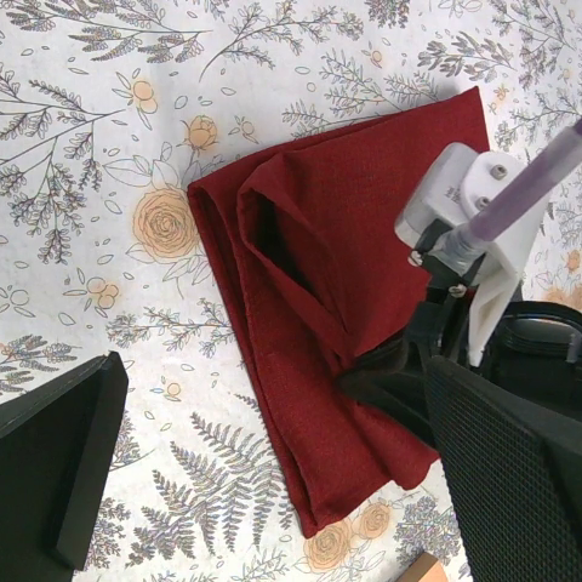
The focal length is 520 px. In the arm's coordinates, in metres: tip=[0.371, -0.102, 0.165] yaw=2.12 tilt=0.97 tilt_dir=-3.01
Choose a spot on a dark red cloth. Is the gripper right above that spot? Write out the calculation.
Dark red cloth: at (296, 209)
Spot straight below the gripper: (131, 328)
Gap right in the picture ≈ 0.089 m
Gap up in the picture ≈ 0.067 m
Picture right, in the arm's axes = (cos(yaw), sin(yaw)) = (cos(2.12), sin(2.12)) = (-0.522, 0.853)
Picture up, in the arm's axes = (-sin(yaw), cos(yaw)) = (-0.853, -0.522)
Move = gap right · picture right + gap up · picture up = 0.089 · (-0.522, 0.853) + 0.067 · (-0.853, -0.522) = (-0.104, 0.041) m
Goal = tip + move = (0.371, -0.102) + (-0.104, 0.041) = (0.267, -0.061) m
Length of the move = √((-0.104)² + 0.041²) = 0.112 m
Lined up (within 0.02 m)? 0.112 ≥ 0.02, so no
